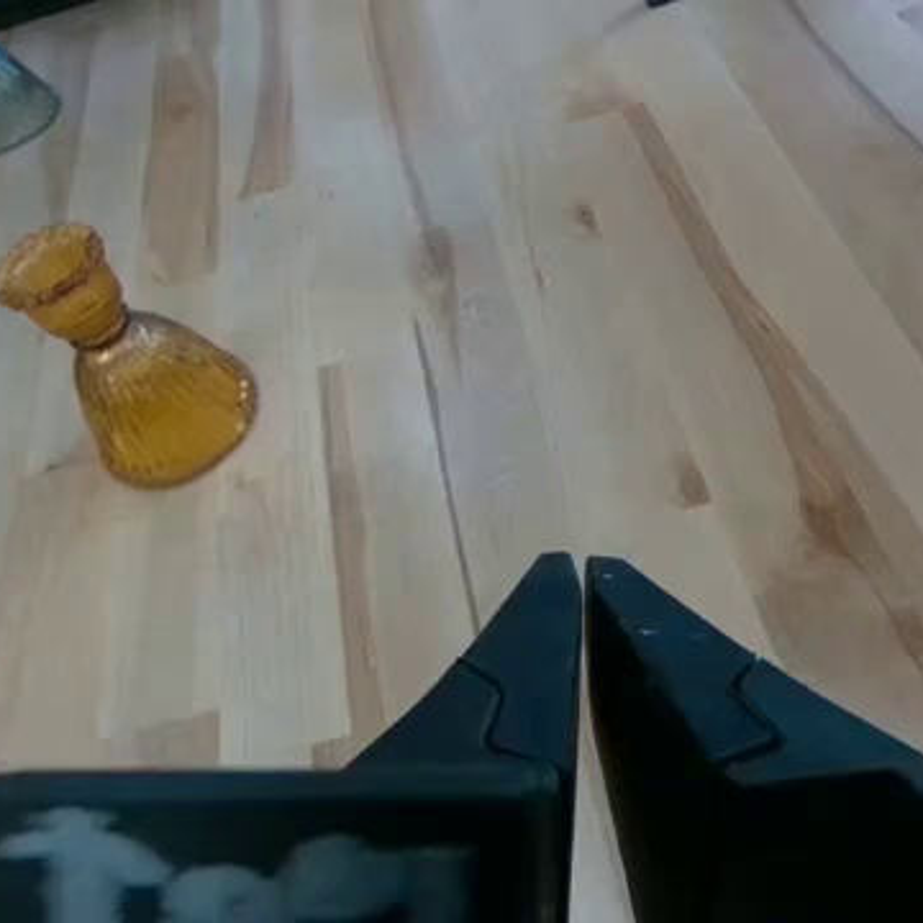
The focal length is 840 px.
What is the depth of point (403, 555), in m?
0.292
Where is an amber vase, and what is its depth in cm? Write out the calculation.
Position in the image: (165, 388)
Endpoints: (52, 226), (208, 467)
Size in pixels = √((208 − 52)² + (467 − 226)²) = 287 px
True size ≈ 10.0 cm
Distance = focal length × true size / size in pixels = 840 × 10.0 / 287 = 29.3 cm
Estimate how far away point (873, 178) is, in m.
0.349
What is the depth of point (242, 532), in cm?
31.0
